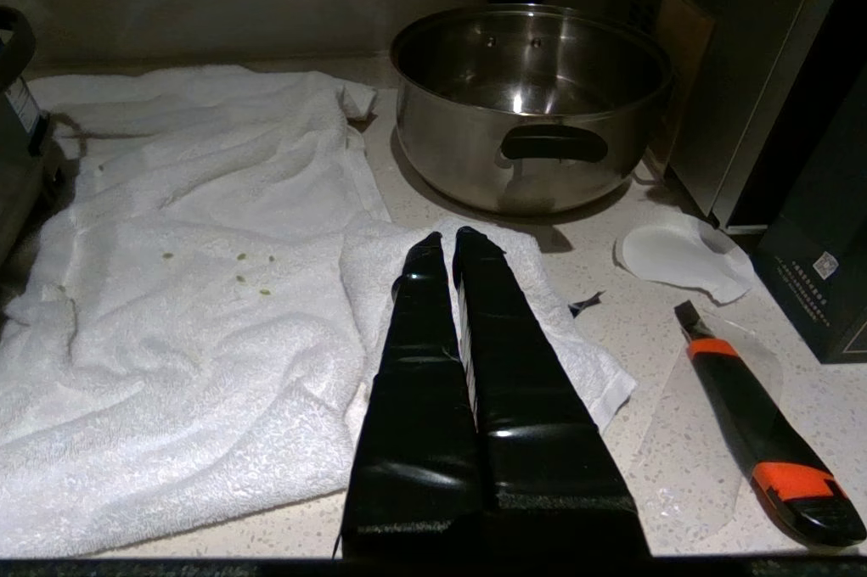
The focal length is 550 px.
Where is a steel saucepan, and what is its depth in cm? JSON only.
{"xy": [537, 83], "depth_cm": 60.0}
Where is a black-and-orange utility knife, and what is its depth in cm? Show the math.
Pixel: (790, 476)
Edge pixels: (732, 453), (781, 414)
Span in the image = sqrt((781 - 732)^2 + (453 - 414)^2) = 63 px
Real span: about 3.8 cm
Distance = focal length * real span / span in the image = 550 * 3.8 / 63 = 33.2 cm
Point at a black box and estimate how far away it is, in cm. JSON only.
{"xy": [855, 253], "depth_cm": 37.6}
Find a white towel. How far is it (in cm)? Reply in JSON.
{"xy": [153, 417], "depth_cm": 34.8}
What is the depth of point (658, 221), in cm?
49.8
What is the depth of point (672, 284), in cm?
44.5
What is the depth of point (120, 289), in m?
0.430
